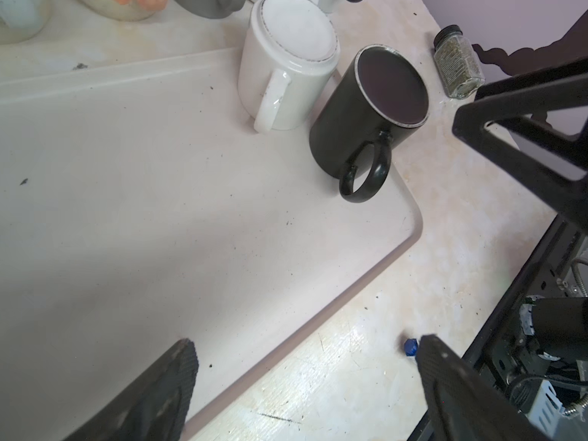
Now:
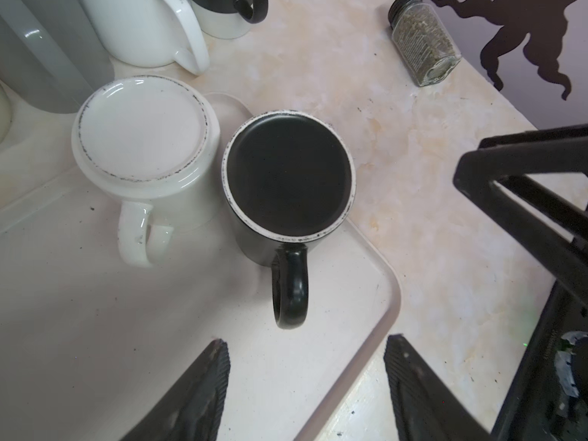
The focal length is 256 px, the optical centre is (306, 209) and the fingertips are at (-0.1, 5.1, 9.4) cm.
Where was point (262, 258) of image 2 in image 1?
[338, 165]
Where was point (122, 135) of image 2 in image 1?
[286, 25]
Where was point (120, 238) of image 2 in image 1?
[266, 94]
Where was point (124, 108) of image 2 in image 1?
[290, 8]
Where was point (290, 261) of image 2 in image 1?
[383, 142]
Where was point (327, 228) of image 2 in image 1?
[413, 124]
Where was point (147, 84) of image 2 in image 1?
[303, 2]
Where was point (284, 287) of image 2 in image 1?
[375, 160]
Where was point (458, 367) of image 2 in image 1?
[452, 295]
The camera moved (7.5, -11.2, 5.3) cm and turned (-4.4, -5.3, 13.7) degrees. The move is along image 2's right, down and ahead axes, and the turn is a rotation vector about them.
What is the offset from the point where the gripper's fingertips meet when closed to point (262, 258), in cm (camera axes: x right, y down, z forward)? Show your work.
Same point in image 1: (338, 165)
Lens distortion: small
With the camera's turn undone = (338, 165) rotated by (4.4, 5.3, -13.7) degrees = (349, 134)
Shift in y = 134 - 258 = -124 px
Pixels from centre = 134 - 209 = -75 px
Depth = (focal length · move down - pixels from centre · move ahead) / shift = (256 · (-11.2) - (-75) · 5.3) / (-124) = (-2867.2 - (-397.5)) / (-124) = -2469.7 / (-124) = 19.9 cm
Right of the camera ≈ -3.4 cm
Down from the camera ≈ 3.5 cm
From the fingertips = (right, down, depth) - fingertips = (-3.4, 3.5, 19.9) - (-0.1, 5.1, 9.4) = (-3.3, -1.6, 10.5) cm
Between the fingers? no
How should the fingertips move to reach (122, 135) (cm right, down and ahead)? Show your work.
Same point in image 1: (286, 25)
Lens distortion: small
With the camera's turn undone = (286, 25) rotated by (4.4, 5.3, -13.7) degrees = (262, 4)
Shift in x = 262 - 122 = 140 px
Pixels from centre = 262 - 306 = -44 px
Depth = (focal length · move right - pixels from centre · move ahead) / shift = (256 · 7.5 - (-44) · 5.3) / 140 = (1920 - (-233.2)) / 140 = 2153.2 / 140 = 15.4 cm
Right of the camera ≈ -11.1 cm
Down from the camera ≈ -4.2 cm
From the fingertips = (right, down, depth) - fingertips = (-11.1, -4.2, 15.4) - (-0.1, 5.1, 9.4) = (-11.0, -9.3, 6.0) cm
Between the fingers? no
